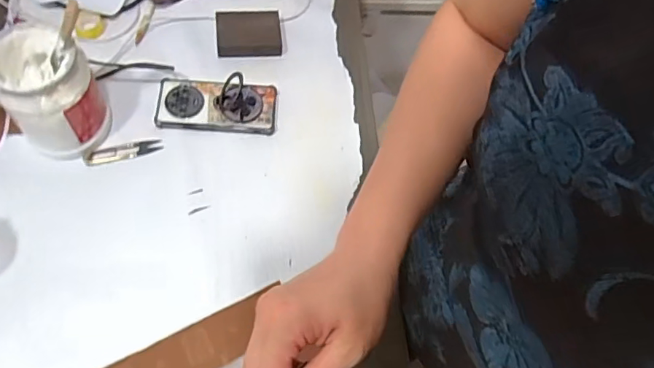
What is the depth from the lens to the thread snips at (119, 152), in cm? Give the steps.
Edges: (83, 159), (163, 144)
Real size across the line of sight ≈ 11.5 cm
Size in pixels = √((163 - 83)² + (159 - 144)²) = 81 px
Focal length ≈ 500 px
Depth = focal length × real size / size in pixels = 500 × 11.5 / 81 = 71.0 cm
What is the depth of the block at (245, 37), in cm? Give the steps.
Edges: (216, 34), (281, 34)
Real size across the line of sight ≈ 10.6 cm
Size in pixels = 281 - 216 = 65 px
Depth = focal length × real size / size in pixels = 500 × 10.6 / 65 = 81.5 cm
